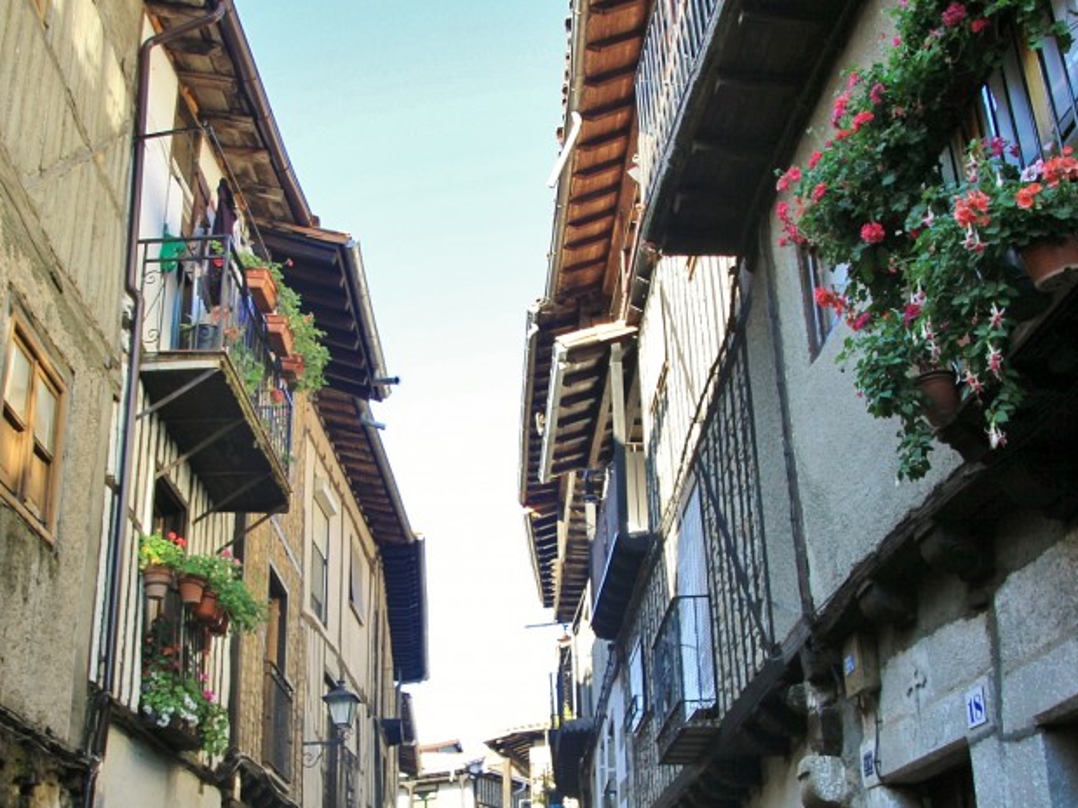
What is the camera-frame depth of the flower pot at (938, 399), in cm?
452.0
